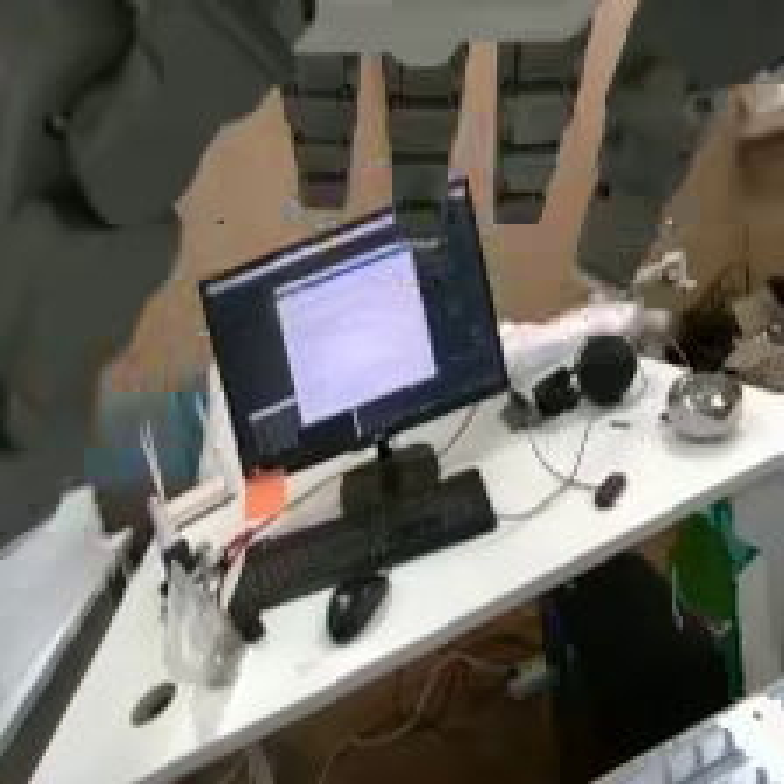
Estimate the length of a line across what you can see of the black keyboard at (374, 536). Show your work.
Actual size ≈ 44.4 cm
Edge pixels: (232, 601), (484, 487)
Apparent size = sqrt((484 - 232)^2 + (601 - 487)^2) = 277 px
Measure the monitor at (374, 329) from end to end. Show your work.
Actual size ≈ 54.1 cm
Edge pixels: (224, 386), (489, 286)
Apparent size = sqrt((489 - 224)^2 + (386 - 286)^2) = 283 px
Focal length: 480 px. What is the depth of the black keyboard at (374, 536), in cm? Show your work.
Distance = focal length * actual size / apparent size = 480 * 44.4 / 277 = 76.9 cm
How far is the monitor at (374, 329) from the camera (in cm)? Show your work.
Distance = focal length * actual size / apparent size = 480 * 54.1 / 283 = 91.8 cm
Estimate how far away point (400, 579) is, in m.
0.715
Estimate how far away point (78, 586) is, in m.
1.005
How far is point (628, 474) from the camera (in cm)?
76.0
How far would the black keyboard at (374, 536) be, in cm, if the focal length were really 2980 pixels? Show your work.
Distance = focal length * actual size / apparent size = 2980 * 44.4 / 277 = 477.7 cm
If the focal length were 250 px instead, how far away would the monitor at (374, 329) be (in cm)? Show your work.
Distance = focal length * actual size / apparent size = 250 * 54.1 / 283 = 47.8 cm
